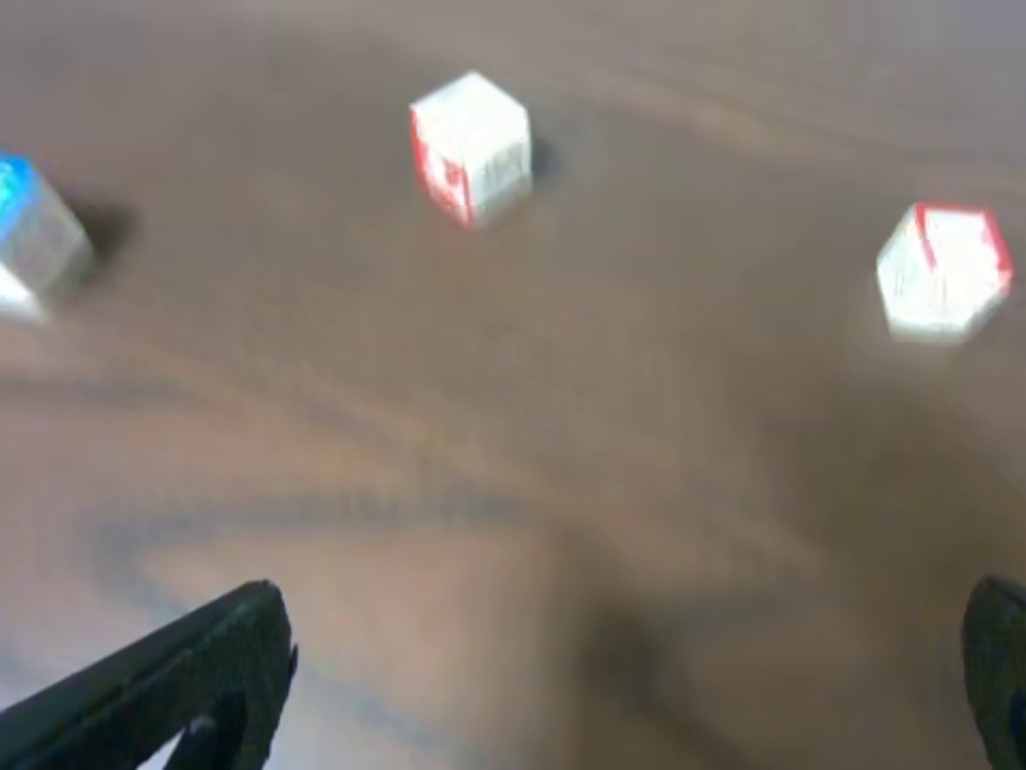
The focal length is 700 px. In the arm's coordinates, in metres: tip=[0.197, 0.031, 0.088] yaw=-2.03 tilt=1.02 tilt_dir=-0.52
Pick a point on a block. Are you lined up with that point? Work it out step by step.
Block: pixel (11, 236)
Going straight down, the gripper lands at: (580, 730)
Gap right in the picture ≈ -0.172 m
Gap up in the picture ≈ 0.122 m
Picture right, in the arm's axes = (cos(yaw), sin(yaw)) = (cos(-2.03), sin(-2.03)) = (-0.443, -0.896)
Picture up, in the arm's axes = (-sin(yaw), cos(yaw)) = (0.896, -0.443)
Move = gap right × picture right + gap up × picture up = -0.172 × (-0.443, -0.896) + 0.122 × (0.896, -0.443) = (0.186, 0.100) m
Target = tip + move = (0.197, 0.031) + (0.186, 0.100) = (0.383, 0.131) m
Distance to move = √(0.186² + 0.100²) = 0.211 m
Lined up (within 0.02 m)? 0.211 ≥ 0.02, so no
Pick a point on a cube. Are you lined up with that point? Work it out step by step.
Cube: pixel (473, 131)
Going straight down, the gripper lands at: (580, 730)
Gap right in the picture ≈ -0.044 m
Gap up in the picture ≈ 0.177 m
Picture right, in the arm's axes = (cos(yaw), sin(yaw)) = (cos(-2.03), sin(-2.03)) = (-0.443, -0.896)
Picture up, in the arm's axes = (-sin(yaw), cos(yaw)) = (0.896, -0.443)
Move = gap right × picture right + gap up × picture up = -0.044 × (-0.443, -0.896) + 0.177 × (0.896, -0.443) = (0.178, -0.039) m
Target = tip + move = (0.197, 0.031) + (0.178, -0.039) = (0.375, -0.008) m
Distance to move = √(0.178² + (-0.039)²) = 0.182 m
Lined up (within 0.02 m)? 0.182 ≥ 0.02, so no
